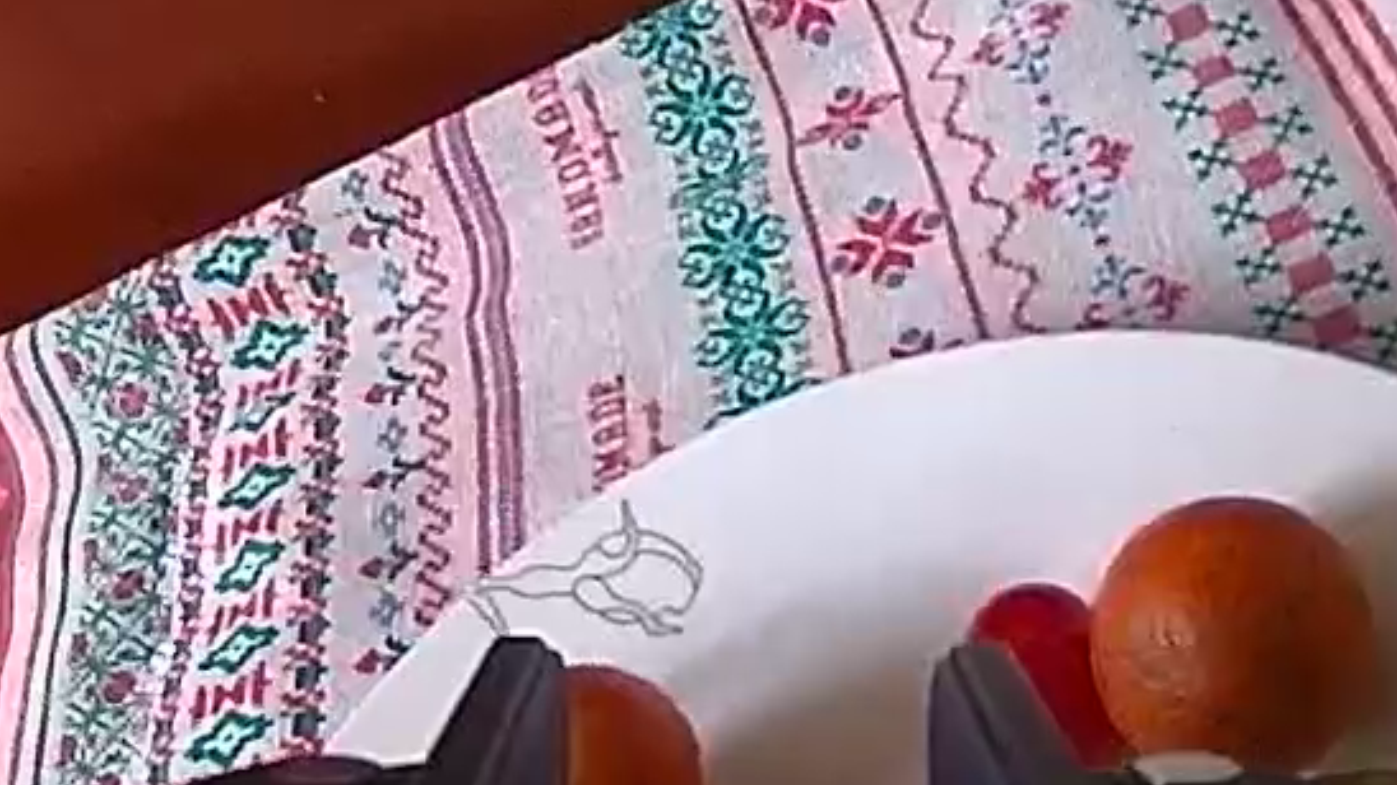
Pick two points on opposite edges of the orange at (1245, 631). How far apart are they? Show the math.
Real span ≈ 3.0 cm
Edges: (1095, 620), (1375, 642)
Apparent span = √((1375 − 1095)² + (642 − 620)²) = 281 px
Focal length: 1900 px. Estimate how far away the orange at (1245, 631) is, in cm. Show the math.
Distance from the camera = focal length × real span ÷ apparent span = 1900 × 3.0 ÷ 281 = 20.3 cm
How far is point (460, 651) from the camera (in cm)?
26.0
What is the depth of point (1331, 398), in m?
0.22
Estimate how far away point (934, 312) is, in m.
0.28
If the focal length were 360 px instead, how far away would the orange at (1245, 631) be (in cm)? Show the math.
Distance from the camera = focal length × real span ÷ apparent span = 360 × 3.0 ÷ 281 = 3.8 cm
